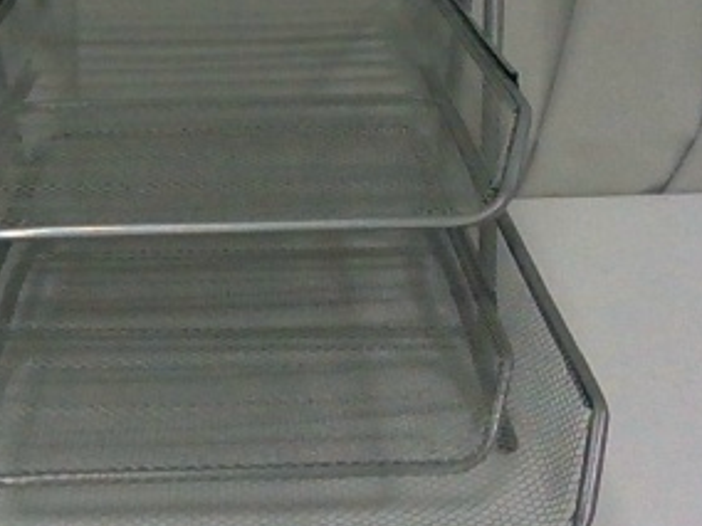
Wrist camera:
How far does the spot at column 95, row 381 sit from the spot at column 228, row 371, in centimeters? 7.8 centimeters
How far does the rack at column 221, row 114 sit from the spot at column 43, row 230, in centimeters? 34.6 centimeters
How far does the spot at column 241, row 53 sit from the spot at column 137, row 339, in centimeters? 22.5 centimeters
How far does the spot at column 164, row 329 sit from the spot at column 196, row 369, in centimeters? 4.8 centimeters
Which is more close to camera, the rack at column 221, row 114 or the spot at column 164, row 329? The spot at column 164, row 329
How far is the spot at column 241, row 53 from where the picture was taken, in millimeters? 695 millimeters
